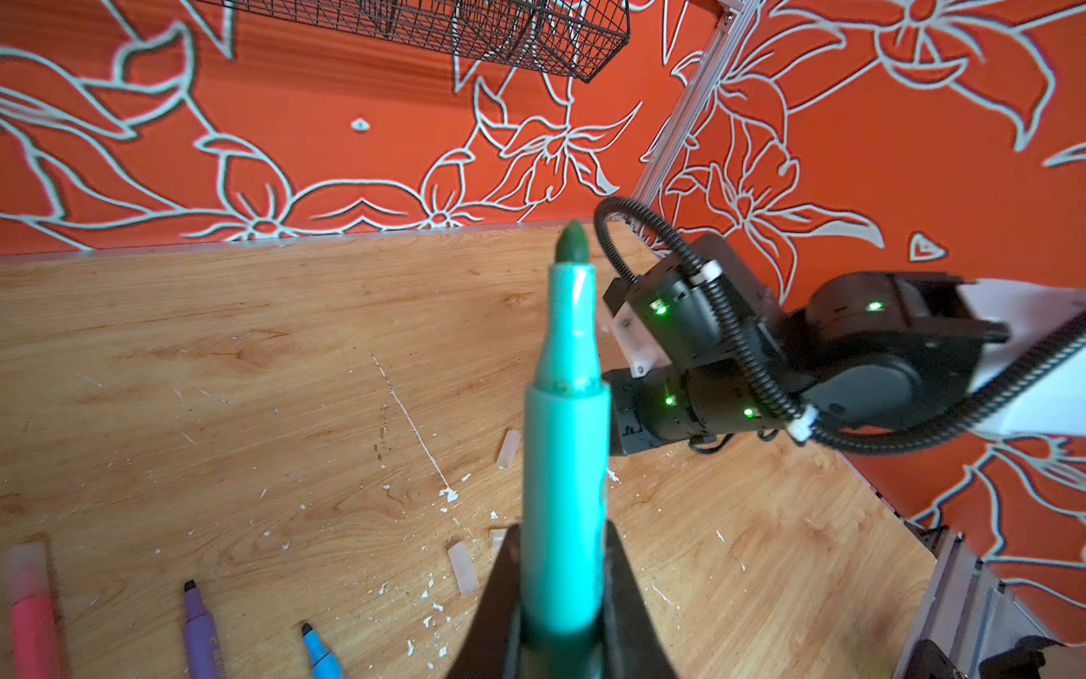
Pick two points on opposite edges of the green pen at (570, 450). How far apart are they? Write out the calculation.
Actual span ~ 1.5 cm
Endpoints: (523, 449), (607, 451)
Apparent span = sqrt((607 - 523)**2 + (451 - 449)**2) = 84 px
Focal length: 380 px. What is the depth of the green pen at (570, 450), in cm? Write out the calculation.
Distance from the camera = focal length * actual span / apparent span = 380 * 1.5 / 84 = 6.8 cm
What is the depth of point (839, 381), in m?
0.188
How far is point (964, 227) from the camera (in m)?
0.490
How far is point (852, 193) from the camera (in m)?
0.574
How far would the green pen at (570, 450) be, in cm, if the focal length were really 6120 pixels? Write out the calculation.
Distance from the camera = focal length * actual span / apparent span = 6120 * 1.5 / 84 = 109.3 cm
